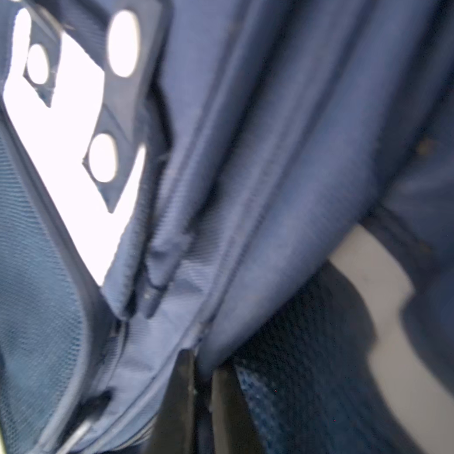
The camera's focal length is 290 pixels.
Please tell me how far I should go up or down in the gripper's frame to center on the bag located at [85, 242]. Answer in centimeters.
up: 2.3
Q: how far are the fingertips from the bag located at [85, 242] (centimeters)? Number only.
5.8
